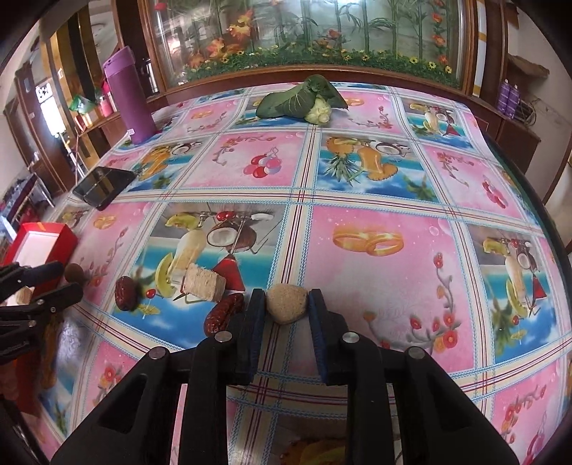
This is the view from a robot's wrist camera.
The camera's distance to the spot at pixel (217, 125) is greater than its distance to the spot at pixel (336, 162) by 4.4 in.
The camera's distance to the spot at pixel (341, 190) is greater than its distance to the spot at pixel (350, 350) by 4.6 in.
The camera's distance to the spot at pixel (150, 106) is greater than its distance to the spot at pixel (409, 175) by 31.9 in.
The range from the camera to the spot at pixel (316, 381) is 3.8 in.
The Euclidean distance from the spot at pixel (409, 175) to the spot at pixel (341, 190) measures 3.3 in.
